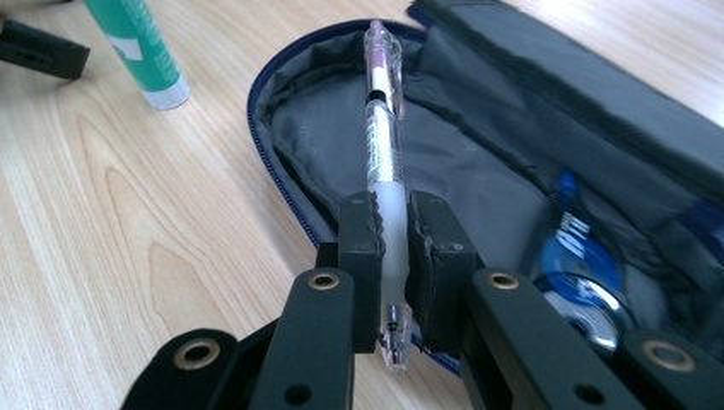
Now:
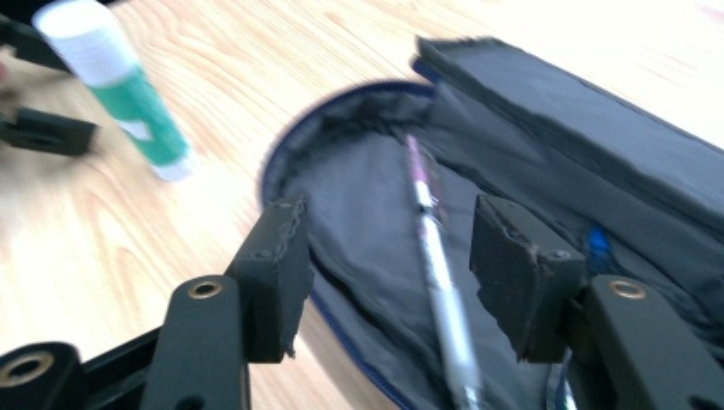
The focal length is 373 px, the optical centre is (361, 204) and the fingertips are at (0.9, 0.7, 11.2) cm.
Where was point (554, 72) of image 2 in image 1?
[545, 30]
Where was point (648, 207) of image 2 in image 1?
[614, 149]
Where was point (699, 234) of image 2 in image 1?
[657, 175]
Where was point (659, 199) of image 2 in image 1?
[625, 139]
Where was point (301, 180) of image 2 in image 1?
[289, 110]
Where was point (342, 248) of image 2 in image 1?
[324, 174]
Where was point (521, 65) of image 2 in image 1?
[514, 20]
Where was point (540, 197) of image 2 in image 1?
[518, 142]
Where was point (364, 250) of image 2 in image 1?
[343, 177]
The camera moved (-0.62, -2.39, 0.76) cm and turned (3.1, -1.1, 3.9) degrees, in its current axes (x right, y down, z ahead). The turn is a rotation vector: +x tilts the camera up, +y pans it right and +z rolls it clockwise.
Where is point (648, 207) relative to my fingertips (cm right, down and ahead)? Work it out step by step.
Match in image 1: (614, 149)
Lens distortion: small
With the camera's turn undone = (614, 149) rotated by (-3.1, 1.1, -3.9) degrees = (619, 152)
Parallax in y = 152 - 207 = -55 px
Pixels from centre = 152 - 204 = -52 px
Depth = (focal length * move down - pixels from centre * move ahead) / parallax = (373 * (-2.39) - (-52) * 0.76) / (-55) = (-891.47 - (-39.52)) / (-55) = -851.95 / (-55) = 15.5 cm
Right of the camera ≈ 12.1 cm
Down from the camera ≈ 0.1 cm
From the fingertips = (right, down, depth) - fingertips = (12.1, 0.1, 15.5) - (0.9, 0.7, 11.2) = (11.2, -0.6, 4.3) cm
Would closing now pinch that exact spot? no
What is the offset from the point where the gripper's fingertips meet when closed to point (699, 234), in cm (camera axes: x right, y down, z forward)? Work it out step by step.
Match in image 1: (657, 175)
Lens distortion: small
With the camera's turn undone = (657, 175) rotated by (-3.1, 1.1, -3.9) degrees = (666, 174)
Parallax in y = 174 - 234 = -60 px
Pixels from centre = 174 - 204 = -30 px
Depth = (focal length * move down - pixels from centre * move ahead) / parallax = (373 * (-2.39) - (-30) * 0.76) / (-60) = (-891.47 - (-22.8)) / (-60) = -868.67 / (-60) = 14.5 cm
Right of the camera ≈ 13.3 cm
Down from the camera ≈ 1.2 cm
From the fingertips = (right, down, depth) - fingertips = (13.3, 1.2, 14.5) - (0.9, 0.7, 11.2) = (12.4, 0.5, 3.3) cm
Would closing now pinch that exact spot? no
